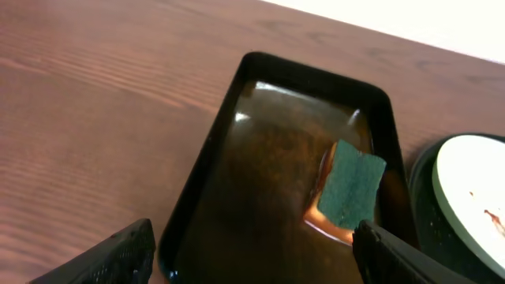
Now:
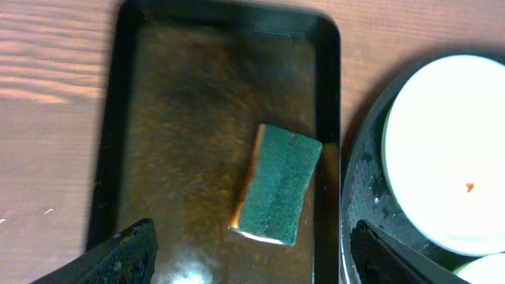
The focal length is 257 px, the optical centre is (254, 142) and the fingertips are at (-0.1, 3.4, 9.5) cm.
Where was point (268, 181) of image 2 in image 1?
[342, 180]
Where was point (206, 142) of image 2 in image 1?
[285, 154]
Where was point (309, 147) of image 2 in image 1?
[376, 161]
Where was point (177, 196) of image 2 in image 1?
[257, 187]
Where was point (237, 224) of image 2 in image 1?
[315, 206]
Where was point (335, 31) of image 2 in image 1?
[387, 97]
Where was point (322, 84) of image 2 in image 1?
[377, 131]
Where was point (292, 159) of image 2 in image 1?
[361, 169]
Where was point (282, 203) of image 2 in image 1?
[355, 200]
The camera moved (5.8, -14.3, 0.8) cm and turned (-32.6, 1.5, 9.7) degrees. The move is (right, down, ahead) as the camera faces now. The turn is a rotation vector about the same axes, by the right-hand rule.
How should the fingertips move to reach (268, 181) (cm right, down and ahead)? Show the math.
Match in image 1: (342, 180)
Lens distortion: small
Corrected for the turn = (342, 180) rotated by (32.6, -1.5, -9.7) degrees = (335, 10)
Disparity in y = 10 - 181 = -171 px
Pixels from centre = 10 - 142 = -132 px
Depth = (focal length * move down - pixels from centre * move ahead) / disparity = (257 * (-14.3) - (-132) * 0.8) / (-171) = (-3675.1 - (-105.6)) / (-171) = -3569.5 / (-171) = 20.9 cm
Right of the camera = (x - centre x) * depth / focal length = (268 - 254) * 20.9 / 257 = 1.1 cm
Down from the camera = (y - centre y) * depth / focal length = (181 - 142) * 20.9 / 257 = 3.2 cm
From the fingertips = (right, down, depth) - fingertips = (1.1, 3.2, 20.9) - (-0.1, 3.4, 9.5) = (1.2, -0.2, 11.4) cm
If I closed now, would that point be between the fingertips? no
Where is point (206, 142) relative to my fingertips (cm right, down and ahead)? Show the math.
Match in image 1: (285, 154)
Lens distortion: small
Corrected for the turn = (285, 154) rotated by (32.6, -1.5, -9.7) degrees = (270, -11)
Disparity in y = -11 - 142 = -153 px
Pixels from centre = -11 - 142 = -153 px
Depth = (focal length * move down - pixels from centre * move ahead) / disparity = (257 * (-14.3) - (-153) * 0.8) / (-153) = (-3675.1 - (-122.4)) / (-153) = -3552.7 / (-153) = 23.2 cm
Right of the camera = (x - centre x) * depth / focal length = (206 - 254) * 23.2 / 257 = -4.3 cm
Down from the camera = (y - centre y) * depth / focal length = (142 - 142) * 23.2 / 257 = 0.0 cm
From the fingertips = (right, down, depth) - fingertips = (-4.3, 0.0, 23.2) - (-0.1, 3.4, 9.5) = (-4.2, -3.4, 13.7) cm
If I closed now, would that point be between the fingertips? no
